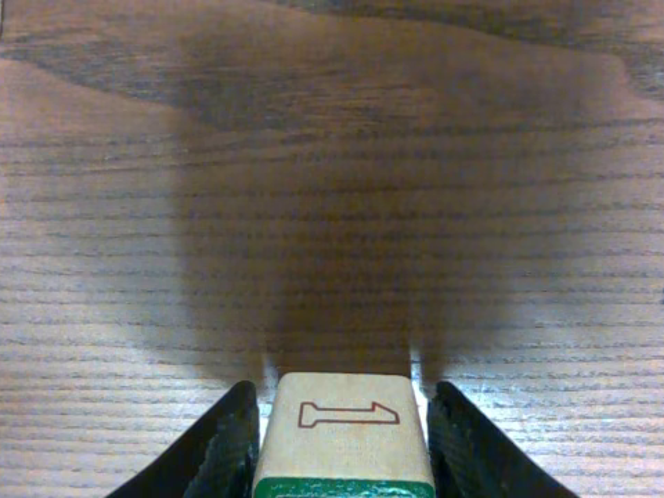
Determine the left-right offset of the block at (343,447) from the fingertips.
Right by 0.2 cm.

